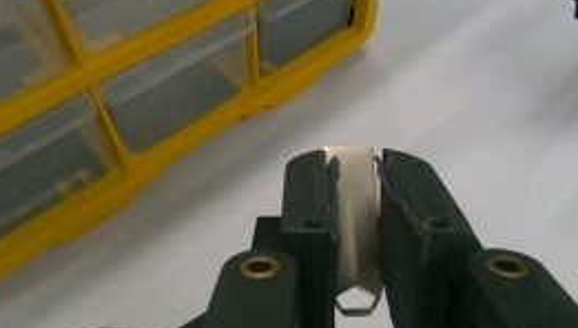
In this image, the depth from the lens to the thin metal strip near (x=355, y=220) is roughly 0.09 m.
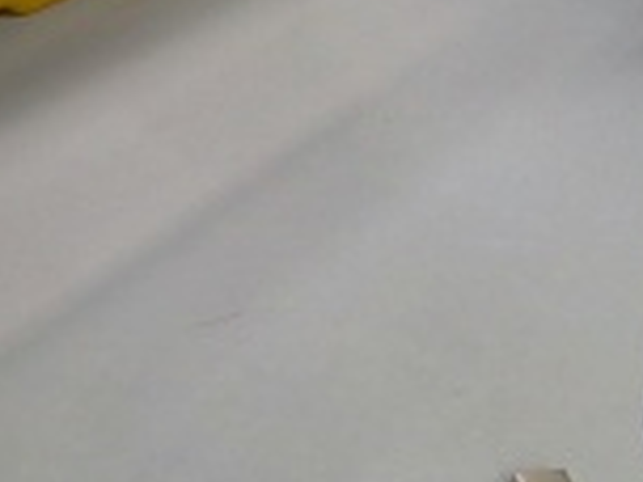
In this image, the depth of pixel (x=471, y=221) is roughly 0.28 m.
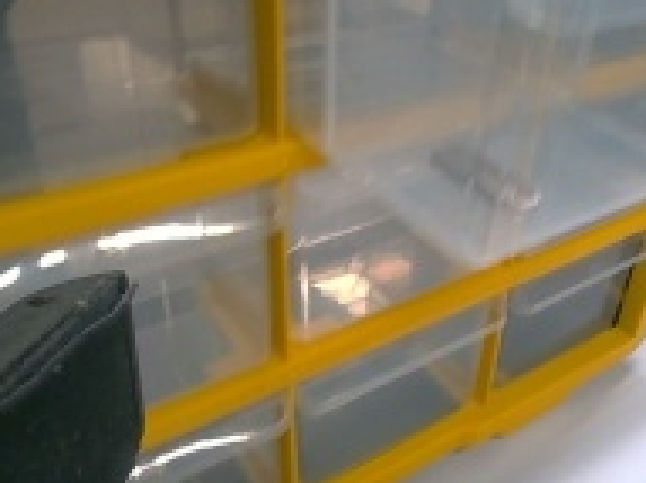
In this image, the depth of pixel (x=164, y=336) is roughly 0.26 m.
